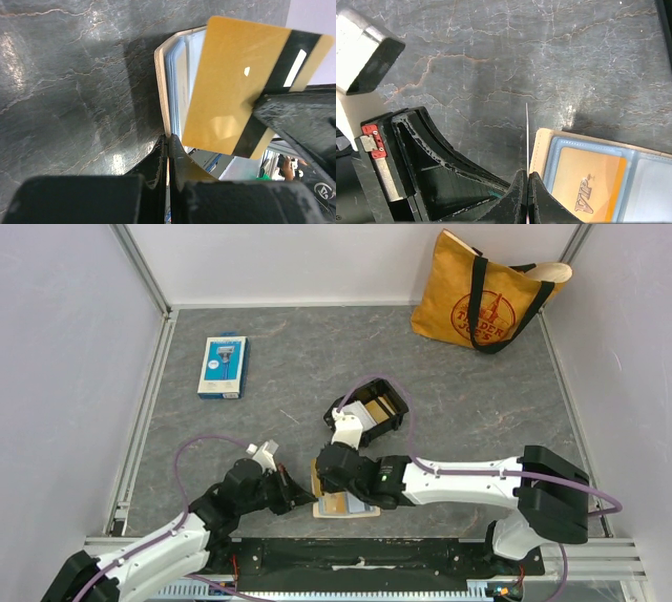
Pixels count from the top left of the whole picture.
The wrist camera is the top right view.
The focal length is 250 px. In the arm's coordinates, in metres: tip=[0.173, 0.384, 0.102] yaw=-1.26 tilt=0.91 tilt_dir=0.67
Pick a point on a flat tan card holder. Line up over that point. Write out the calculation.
Flat tan card holder: at (539, 150)
Spot straight below the gripper: (565, 163)
Error right in the image ≈ -0.023 m
Error up in the image ≈ 0.011 m
Image right, in the arm's axes = (cos(yaw), sin(yaw)) = (cos(-1.26), sin(-1.26)) = (0.306, -0.952)
Image up, in the arm's axes = (-sin(yaw), cos(yaw)) = (0.952, 0.306)
Move = error right · image right + error up · image up = -0.023 · (0.306, -0.952) + 0.011 · (0.952, 0.306) = (0.003, 0.025) m
New position = tip + move = (0.173, 0.384) + (0.003, 0.025) = (0.176, 0.409) m
Distance to move = √(0.003² + 0.025²) = 0.025 m
Lined up already (within 0.02 m)? 0.025 ≥ 0.02, so no
